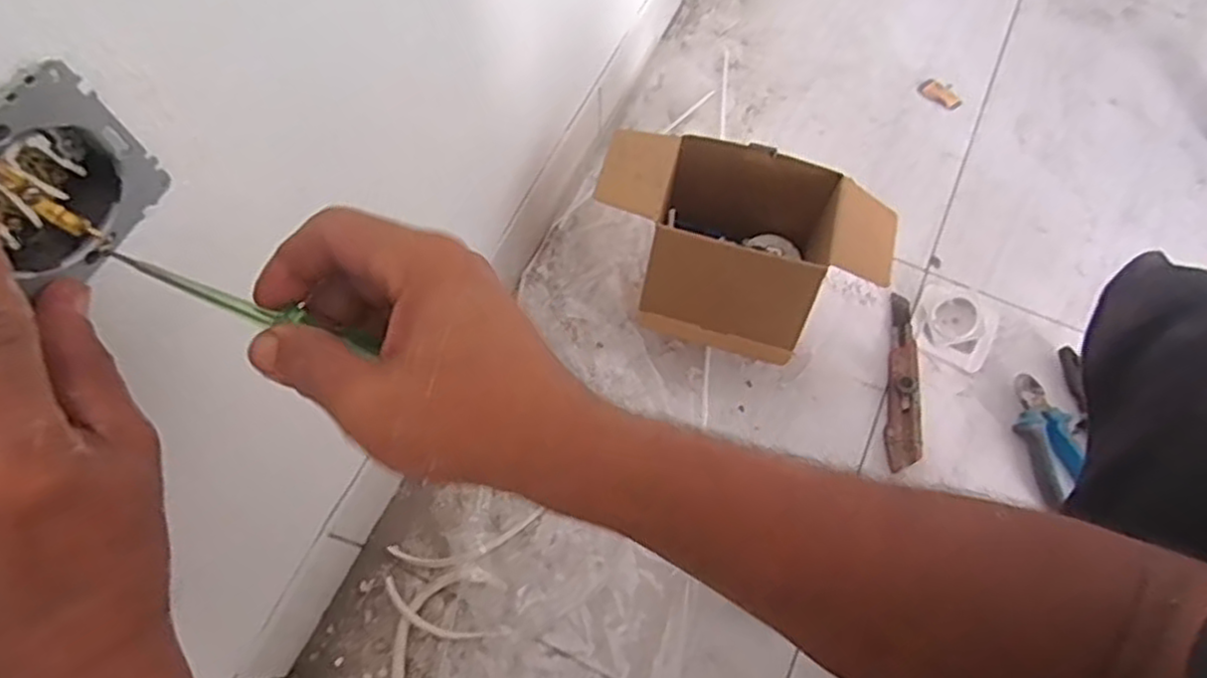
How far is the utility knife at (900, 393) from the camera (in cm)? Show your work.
Edge pixels: (902, 296), (902, 470)
True size parallel to the image plane ≈ 17.1 cm
Apparent size = 470 - 296 = 174 px
Focal length ≈ 720 px
Distance = focal length · true size / apparent size = 720 · 17.1 / 174 = 70.8 cm
